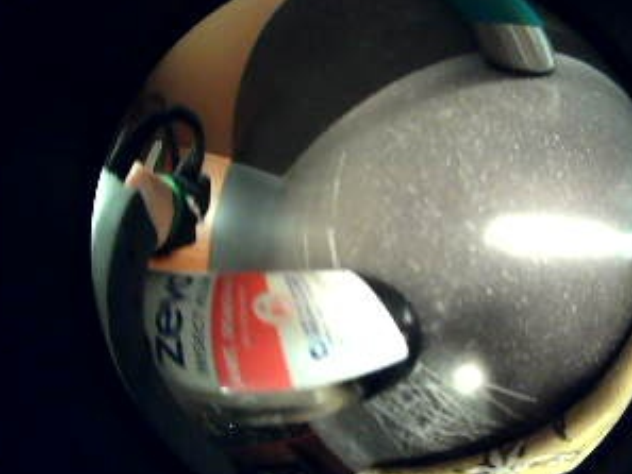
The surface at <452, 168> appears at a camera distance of 3.0 inches.
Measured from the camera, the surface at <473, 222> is 2.5 inches away.
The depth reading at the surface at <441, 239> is 3.1 inches.
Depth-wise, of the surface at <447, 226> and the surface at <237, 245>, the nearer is the surface at <447, 226>.
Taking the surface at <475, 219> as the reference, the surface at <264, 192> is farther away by 14.5 inches.
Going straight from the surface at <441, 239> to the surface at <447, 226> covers 0.3 inches.
